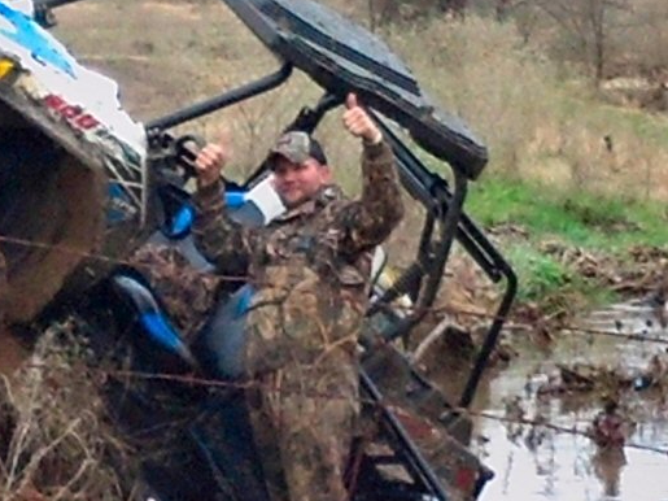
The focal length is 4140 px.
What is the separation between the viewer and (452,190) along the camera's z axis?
1848 centimetres

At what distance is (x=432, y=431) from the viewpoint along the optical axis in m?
18.0

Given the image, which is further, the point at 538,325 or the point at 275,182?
the point at 275,182

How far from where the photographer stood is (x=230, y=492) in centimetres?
1755

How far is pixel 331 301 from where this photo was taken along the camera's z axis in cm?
1670

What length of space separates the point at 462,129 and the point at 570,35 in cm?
4377

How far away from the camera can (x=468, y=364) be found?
26231 millimetres

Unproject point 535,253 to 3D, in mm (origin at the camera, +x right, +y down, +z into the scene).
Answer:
(1792, 29, 36936)

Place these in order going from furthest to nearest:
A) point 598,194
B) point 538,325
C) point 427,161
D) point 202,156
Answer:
point 598,194 > point 427,161 > point 202,156 > point 538,325

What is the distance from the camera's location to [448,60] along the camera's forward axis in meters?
48.6

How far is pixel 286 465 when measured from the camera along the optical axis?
16853 mm

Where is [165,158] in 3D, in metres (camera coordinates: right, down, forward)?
(-0.70, -0.38, 17.22)

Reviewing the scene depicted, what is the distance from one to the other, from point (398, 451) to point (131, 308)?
4.40 ft

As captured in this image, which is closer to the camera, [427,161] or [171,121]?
[171,121]

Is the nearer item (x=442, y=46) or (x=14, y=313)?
(x=14, y=313)

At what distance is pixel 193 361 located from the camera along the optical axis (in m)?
17.3

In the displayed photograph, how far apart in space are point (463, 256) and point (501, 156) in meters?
11.5

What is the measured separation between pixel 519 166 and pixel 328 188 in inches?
1110

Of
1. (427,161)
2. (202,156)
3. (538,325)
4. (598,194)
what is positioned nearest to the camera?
(538,325)

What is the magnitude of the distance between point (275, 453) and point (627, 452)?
586 cm

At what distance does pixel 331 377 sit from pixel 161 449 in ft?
4.28

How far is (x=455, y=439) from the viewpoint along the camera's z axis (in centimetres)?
1830

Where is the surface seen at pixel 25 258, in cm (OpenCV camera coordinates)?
(-128, 3, 1716)
